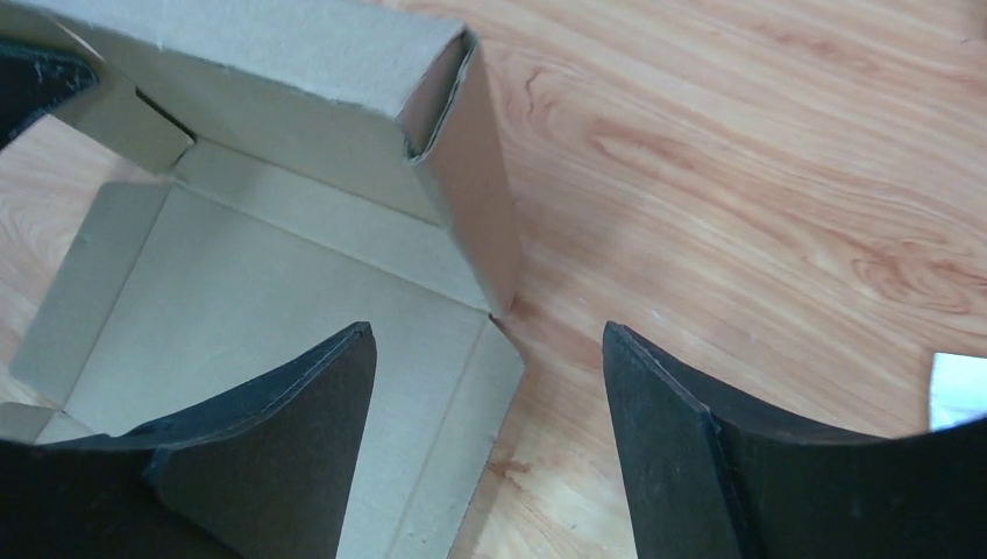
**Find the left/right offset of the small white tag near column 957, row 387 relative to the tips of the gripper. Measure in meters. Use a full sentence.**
In the left-right direction, the small white tag near column 957, row 387 is displaced from the claw by 0.191 m to the right.

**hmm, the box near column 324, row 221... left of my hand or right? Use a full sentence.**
Relative to the end effector, the box near column 324, row 221 falls on the left.

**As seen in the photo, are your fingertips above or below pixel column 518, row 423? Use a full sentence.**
In the photo, the fingertips are above pixel column 518, row 423.

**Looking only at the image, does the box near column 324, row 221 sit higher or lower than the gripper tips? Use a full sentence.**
In the image, the box near column 324, row 221 appears higher than the gripper tips.

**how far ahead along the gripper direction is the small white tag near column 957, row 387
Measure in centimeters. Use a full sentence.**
To be level with the small white tag near column 957, row 387, the gripper must still advance 1.0 cm.

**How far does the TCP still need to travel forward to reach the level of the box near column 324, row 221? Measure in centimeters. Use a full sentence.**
Along the tool axis, the box near column 324, row 221 sits beyond the tool tip by 10.1 cm.

